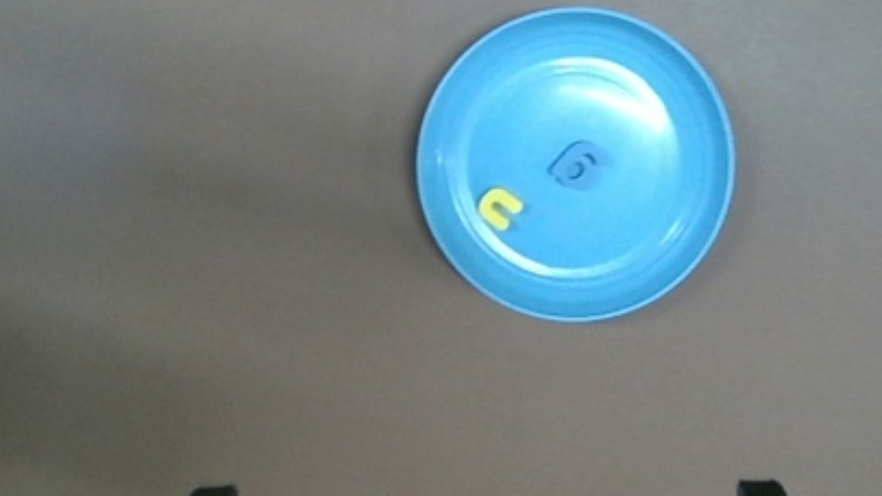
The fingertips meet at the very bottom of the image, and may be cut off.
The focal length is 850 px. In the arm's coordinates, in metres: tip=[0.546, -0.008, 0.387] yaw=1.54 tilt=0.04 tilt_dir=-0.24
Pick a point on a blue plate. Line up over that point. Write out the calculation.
Blue plate: at (578, 142)
Spot straight below the gripper: (529, 189)
Gap right in the picture ≈ 0.032 m
Gap up in the picture ≈ 0.030 m
Picture right, in the arm's axes = (cos(yaw), sin(yaw)) = (cos(1.54), sin(1.54)) = (0.031, 1.000)
Picture up, in the arm's axes = (-sin(yaw), cos(yaw)) = (-1.000, 0.031)
Move = gap right · picture right + gap up · picture up = 0.032 · (0.031, 1.000) + 0.030 · (-1.000, 0.031) = (-0.029, 0.033) m
New position = tip + move = (0.546, -0.008) + (-0.029, 0.033) = (0.517, 0.025) m
Distance to move = √((-0.029)² + 0.033²) = 0.044 m
Lined up before moving (within 0.02 m)? 0.044 ≥ 0.02, so no
